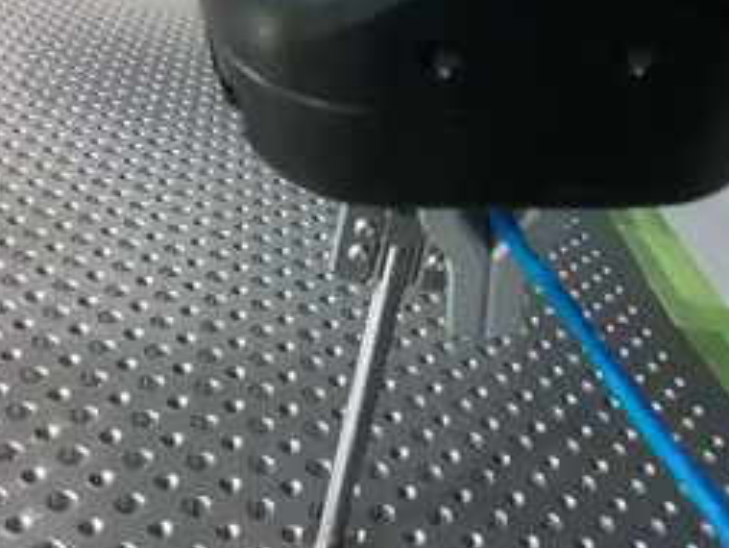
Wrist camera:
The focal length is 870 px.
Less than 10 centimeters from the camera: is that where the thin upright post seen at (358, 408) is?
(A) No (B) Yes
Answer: A
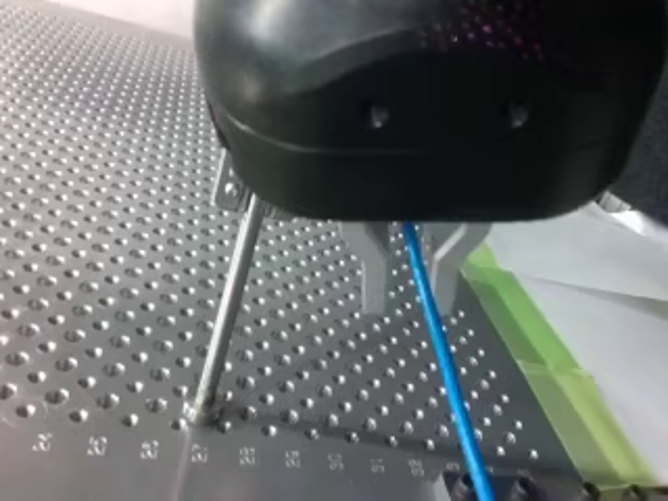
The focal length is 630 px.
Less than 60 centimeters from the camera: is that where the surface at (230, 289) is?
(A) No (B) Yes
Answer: B
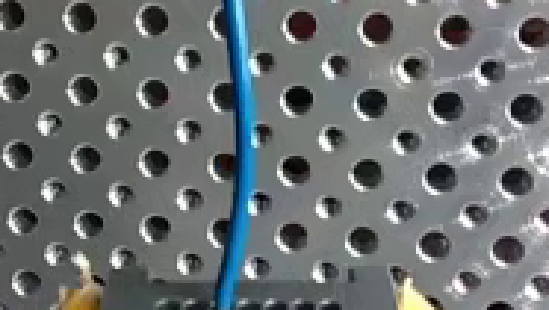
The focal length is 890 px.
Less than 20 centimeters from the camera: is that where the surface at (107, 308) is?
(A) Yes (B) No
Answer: A
